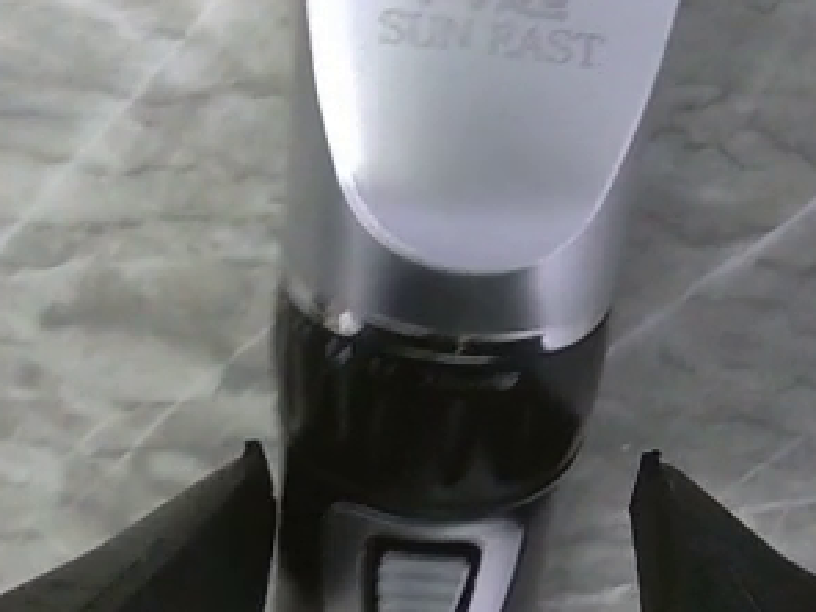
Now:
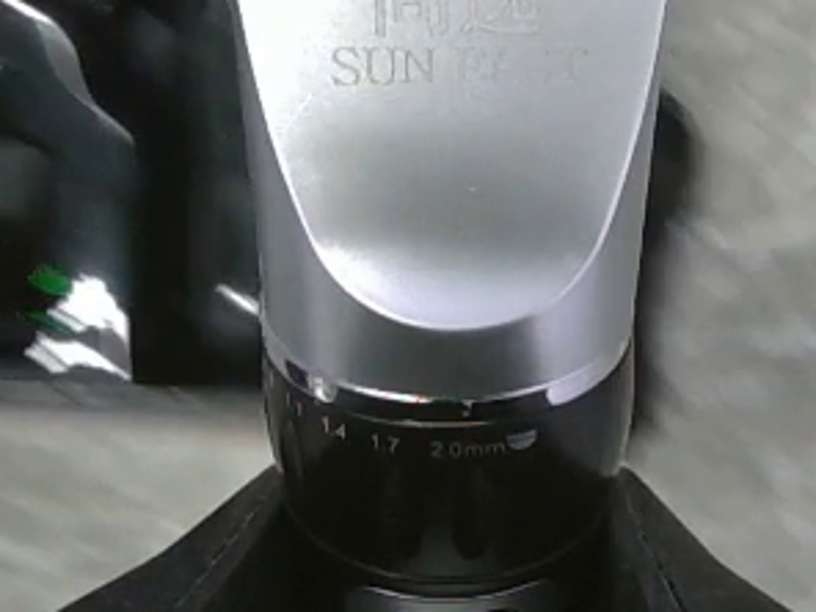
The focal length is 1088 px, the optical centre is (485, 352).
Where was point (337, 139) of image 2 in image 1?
moved
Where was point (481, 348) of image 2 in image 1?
moved
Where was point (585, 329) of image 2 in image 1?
moved
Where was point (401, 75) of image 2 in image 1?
moved
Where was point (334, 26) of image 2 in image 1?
moved
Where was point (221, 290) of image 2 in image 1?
out of view
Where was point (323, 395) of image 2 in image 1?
moved
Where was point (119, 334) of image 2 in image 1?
out of view
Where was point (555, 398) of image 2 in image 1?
moved
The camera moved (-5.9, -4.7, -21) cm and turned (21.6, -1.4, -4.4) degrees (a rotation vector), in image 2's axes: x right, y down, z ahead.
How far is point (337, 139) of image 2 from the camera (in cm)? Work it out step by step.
Match in image 1: it moved, so can't triangulate
Depth by eye: about 9.2 cm
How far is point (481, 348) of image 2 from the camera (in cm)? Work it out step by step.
Match in image 1: it moved, so can't triangulate
Depth by eye: about 9.9 cm
